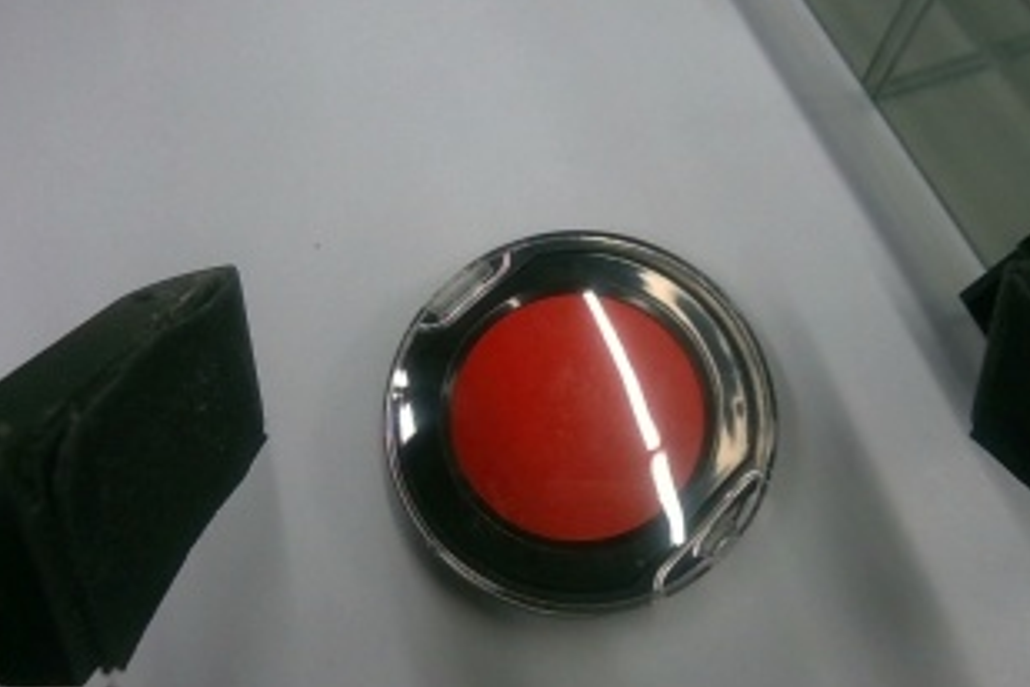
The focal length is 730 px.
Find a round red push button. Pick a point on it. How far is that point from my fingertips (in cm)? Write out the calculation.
Where the fingertips would meet: at (619, 345), depth ~ 11.2 cm
Round red push button: at (575, 395), depth ~ 11.6 cm
Ahead = object depth - fingertip depth = 11.6 - 11.2 = 0.4 cm
Right of the fingertips ~ -0.7 cm
Down from the fingertips ~ 0.8 cm
Distance = sqrt(ahead**2 + right**2 + down**2) = sqrt(0.4**2 + (-0.7)**2 + 0.8**2) = 1.1 cm
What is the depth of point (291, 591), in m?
0.111
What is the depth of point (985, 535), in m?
0.113
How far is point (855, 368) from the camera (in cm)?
12.4
